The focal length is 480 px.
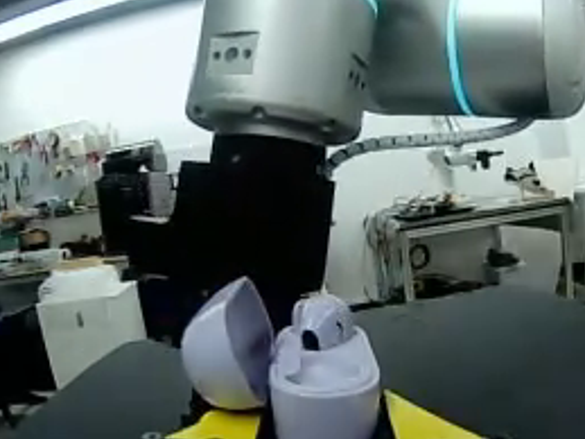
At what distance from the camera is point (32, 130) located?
3254 mm

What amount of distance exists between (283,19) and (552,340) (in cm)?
44.9

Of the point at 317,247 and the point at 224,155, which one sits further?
the point at 317,247

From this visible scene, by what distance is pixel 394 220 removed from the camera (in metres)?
2.386

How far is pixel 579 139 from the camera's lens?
2954 mm

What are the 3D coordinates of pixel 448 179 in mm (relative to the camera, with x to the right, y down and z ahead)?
(956, -244, 2822)

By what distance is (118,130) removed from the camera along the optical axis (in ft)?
10.471

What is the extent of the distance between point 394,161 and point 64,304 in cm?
216.1

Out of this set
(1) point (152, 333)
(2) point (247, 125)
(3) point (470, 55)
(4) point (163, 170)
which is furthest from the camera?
(4) point (163, 170)

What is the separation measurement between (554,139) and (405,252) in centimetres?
137.8

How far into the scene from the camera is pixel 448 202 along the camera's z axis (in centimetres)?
243.3

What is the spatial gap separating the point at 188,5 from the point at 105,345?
237.8 centimetres

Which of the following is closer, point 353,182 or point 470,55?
point 470,55

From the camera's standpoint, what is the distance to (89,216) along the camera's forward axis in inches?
125.10

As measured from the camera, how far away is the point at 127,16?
319.3 cm

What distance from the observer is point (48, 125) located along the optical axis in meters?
3.240

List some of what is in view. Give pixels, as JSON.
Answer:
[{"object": "lavender earbud case", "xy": [315, 383]}]

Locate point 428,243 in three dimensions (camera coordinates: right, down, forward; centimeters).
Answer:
(90.0, 15.9, 308.9)
